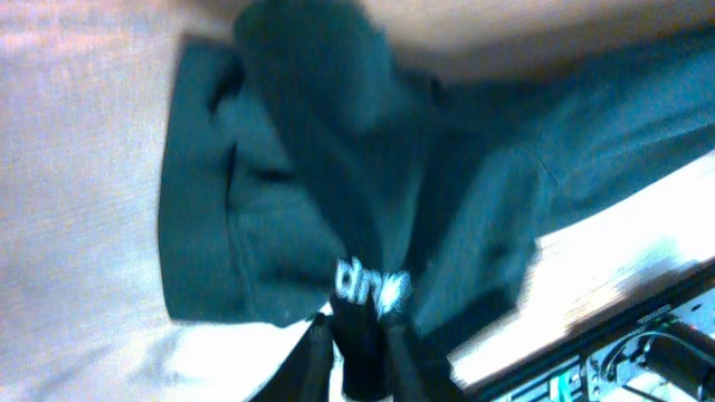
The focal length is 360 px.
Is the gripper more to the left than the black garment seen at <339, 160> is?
No
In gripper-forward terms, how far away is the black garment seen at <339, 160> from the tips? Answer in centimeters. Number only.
16.5
